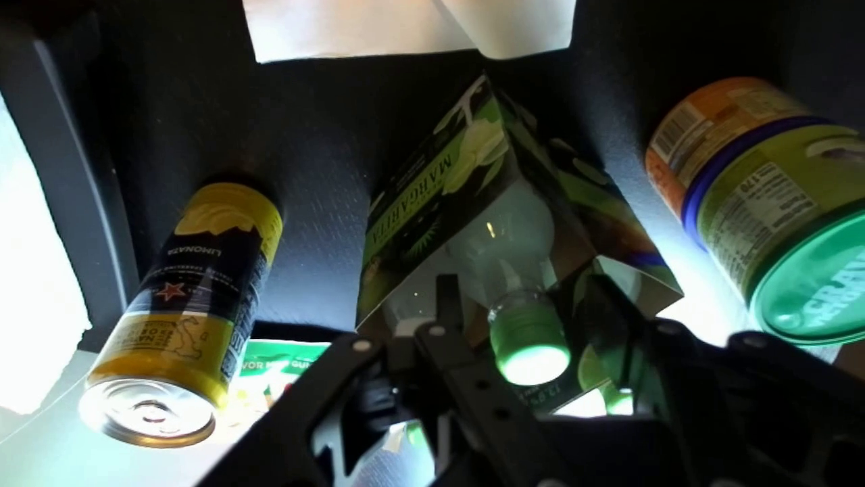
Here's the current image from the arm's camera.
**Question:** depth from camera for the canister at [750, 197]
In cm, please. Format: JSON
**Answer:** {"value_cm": 22.3}

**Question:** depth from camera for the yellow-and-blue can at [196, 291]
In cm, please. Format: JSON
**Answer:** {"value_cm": 23.2}

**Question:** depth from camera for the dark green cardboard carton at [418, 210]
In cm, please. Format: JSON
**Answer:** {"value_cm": 23.2}

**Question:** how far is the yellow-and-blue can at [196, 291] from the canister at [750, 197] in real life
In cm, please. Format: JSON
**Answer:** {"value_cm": 25.6}

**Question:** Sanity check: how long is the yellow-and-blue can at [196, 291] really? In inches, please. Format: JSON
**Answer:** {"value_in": 5.7}

